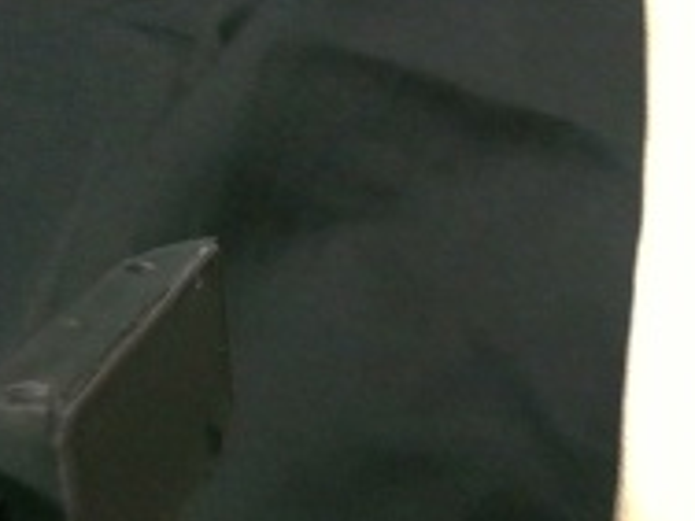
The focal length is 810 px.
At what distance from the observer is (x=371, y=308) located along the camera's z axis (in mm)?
155

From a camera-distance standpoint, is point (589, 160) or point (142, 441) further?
point (589, 160)

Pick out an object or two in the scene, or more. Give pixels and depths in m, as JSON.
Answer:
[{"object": "sleeve", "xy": [426, 242], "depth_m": 0.159}]

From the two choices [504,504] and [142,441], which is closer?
[142,441]

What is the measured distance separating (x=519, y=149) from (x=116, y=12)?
109 mm

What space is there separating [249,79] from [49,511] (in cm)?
11.1

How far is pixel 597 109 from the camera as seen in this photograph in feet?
0.56

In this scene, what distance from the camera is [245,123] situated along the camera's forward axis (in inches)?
6.38

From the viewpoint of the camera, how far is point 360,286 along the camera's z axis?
0.516ft

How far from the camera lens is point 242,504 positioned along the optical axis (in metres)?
0.14

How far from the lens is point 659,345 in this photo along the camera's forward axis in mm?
144

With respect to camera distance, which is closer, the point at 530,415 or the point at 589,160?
the point at 530,415

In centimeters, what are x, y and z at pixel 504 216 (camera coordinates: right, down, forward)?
(3.2, -0.9, 15.9)

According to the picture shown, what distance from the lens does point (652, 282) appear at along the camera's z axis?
15.0 cm

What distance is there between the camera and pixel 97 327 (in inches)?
3.05

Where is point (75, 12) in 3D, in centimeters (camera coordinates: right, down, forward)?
(-6.6, -6.2, 20.8)

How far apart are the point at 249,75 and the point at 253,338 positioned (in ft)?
0.17
